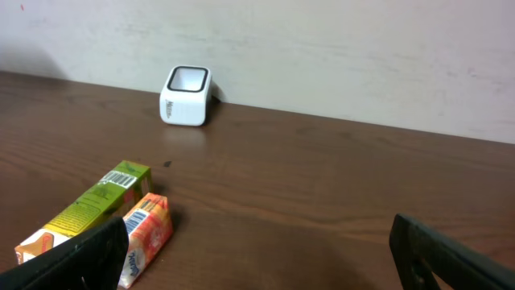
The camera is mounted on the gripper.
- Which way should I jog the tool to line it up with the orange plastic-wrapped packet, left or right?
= left
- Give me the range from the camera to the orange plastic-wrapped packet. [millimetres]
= 241
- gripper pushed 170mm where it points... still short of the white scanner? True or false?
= True
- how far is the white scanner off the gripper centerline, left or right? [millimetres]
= 132 left
